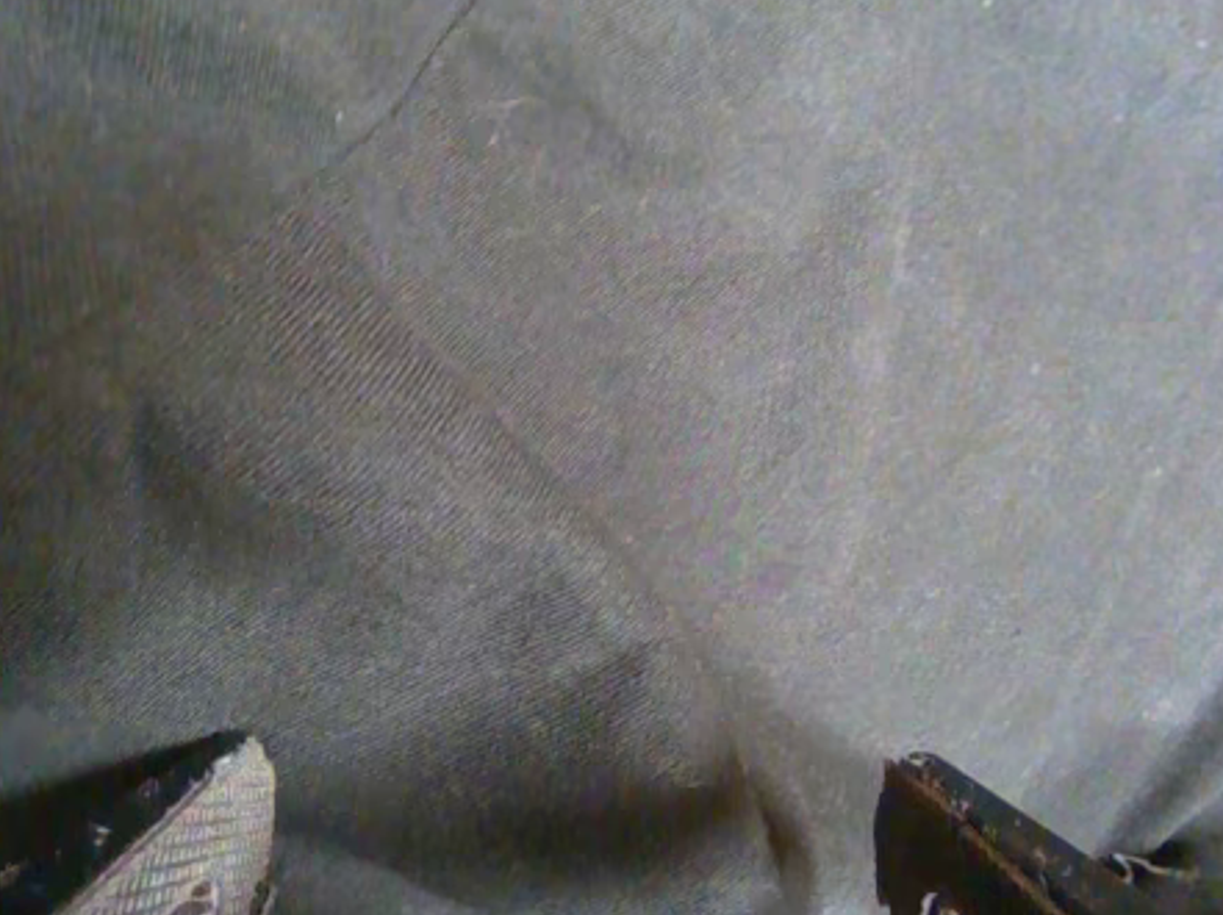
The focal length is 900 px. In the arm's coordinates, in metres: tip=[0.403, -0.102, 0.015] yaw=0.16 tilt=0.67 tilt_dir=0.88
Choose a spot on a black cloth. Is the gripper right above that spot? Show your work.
Black cloth: at (614, 392)
Spot straight below the gripper: (473, 719)
Error right in the picture ≈ 0.020 m
Error up in the picture ≈ 0.043 m
Picture right, in the arm's axes = (cos(yaw), sin(yaw)) = (cos(0.16), sin(0.16)) = (0.987, 0.159)
Picture up, in the arm's axes = (-sin(yaw), cos(yaw)) = (-0.159, 0.987)
Move = error right × picture right + error up × picture up = 0.020 × (0.987, 0.159) + 0.043 × (-0.159, 0.987) = (0.013, 0.046) m
Target = tip + move = (0.403, -0.102) + (0.013, 0.046) = (0.416, -0.056) m
Length of the move = √(0.013² + 0.046²) = 0.048 m
Lined up (within 0.02 m)? 0.048 ≥ 0.02, so no
